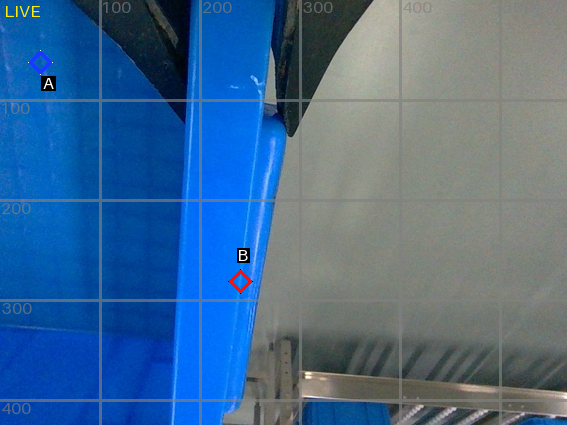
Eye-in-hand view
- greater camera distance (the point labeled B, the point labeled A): the point labeled A
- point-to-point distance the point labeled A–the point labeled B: 210 mm
